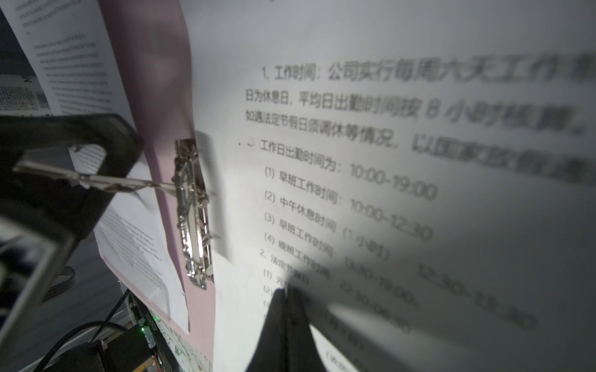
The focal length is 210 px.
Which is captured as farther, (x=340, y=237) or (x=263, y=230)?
(x=263, y=230)

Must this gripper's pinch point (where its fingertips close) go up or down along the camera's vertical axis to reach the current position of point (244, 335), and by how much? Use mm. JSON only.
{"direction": "down", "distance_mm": 40}

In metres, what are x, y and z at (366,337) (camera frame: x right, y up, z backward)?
(0.027, -0.051, -0.073)

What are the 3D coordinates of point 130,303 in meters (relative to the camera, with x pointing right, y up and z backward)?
(-0.324, -0.237, -0.432)

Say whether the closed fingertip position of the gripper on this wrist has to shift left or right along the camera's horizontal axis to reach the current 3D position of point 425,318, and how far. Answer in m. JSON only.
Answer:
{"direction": "right", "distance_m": 0.040}

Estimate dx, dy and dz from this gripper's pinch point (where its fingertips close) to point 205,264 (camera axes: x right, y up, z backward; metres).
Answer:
(-0.046, 0.006, -0.026)

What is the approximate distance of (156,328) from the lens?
0.37m

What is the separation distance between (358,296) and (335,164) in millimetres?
43

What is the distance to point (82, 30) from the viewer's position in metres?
0.13

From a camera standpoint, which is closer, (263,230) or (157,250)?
(263,230)

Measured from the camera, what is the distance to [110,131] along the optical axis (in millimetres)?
80

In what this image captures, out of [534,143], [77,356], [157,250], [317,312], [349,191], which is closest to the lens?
[534,143]

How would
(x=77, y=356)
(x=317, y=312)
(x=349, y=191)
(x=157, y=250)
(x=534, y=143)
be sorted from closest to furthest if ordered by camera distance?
(x=534, y=143) → (x=349, y=191) → (x=317, y=312) → (x=157, y=250) → (x=77, y=356)

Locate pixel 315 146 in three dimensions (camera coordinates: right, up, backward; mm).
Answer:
(8, 10, -65)

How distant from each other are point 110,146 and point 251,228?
64 millimetres

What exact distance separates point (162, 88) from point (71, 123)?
0.128ft

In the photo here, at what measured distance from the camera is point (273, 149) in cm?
7.4

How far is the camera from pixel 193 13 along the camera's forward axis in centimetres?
8.0

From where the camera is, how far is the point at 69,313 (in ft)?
1.87

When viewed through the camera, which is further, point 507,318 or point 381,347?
point 381,347

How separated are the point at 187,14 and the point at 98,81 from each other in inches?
4.20

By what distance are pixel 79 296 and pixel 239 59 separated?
821 millimetres

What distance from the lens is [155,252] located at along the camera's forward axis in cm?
17.6

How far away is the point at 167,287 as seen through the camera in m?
0.19

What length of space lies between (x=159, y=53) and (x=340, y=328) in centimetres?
13.5

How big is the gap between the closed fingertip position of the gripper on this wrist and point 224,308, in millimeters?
66

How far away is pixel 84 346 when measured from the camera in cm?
33.5
